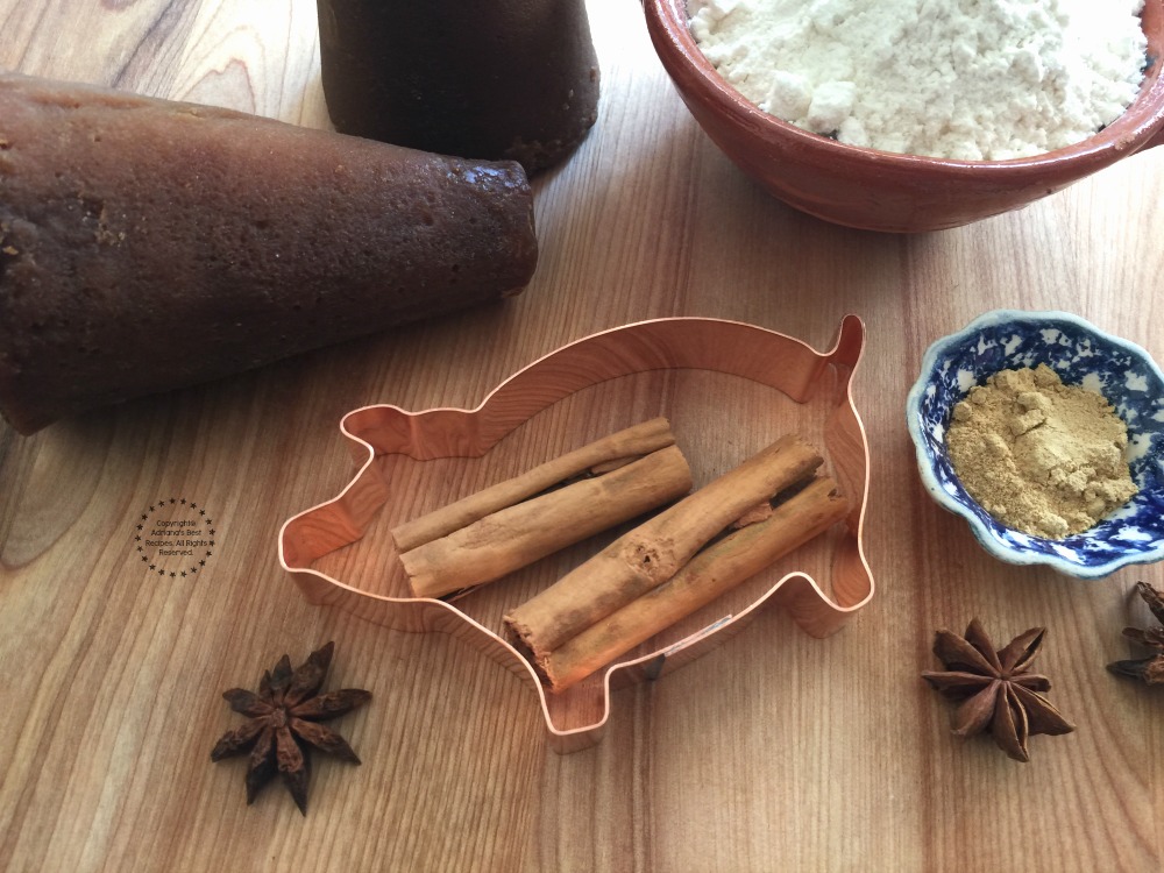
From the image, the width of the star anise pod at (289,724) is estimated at 3.2 cm.
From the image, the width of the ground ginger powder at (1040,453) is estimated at 3.6 cm.
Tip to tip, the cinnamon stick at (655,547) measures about 6.4 cm.
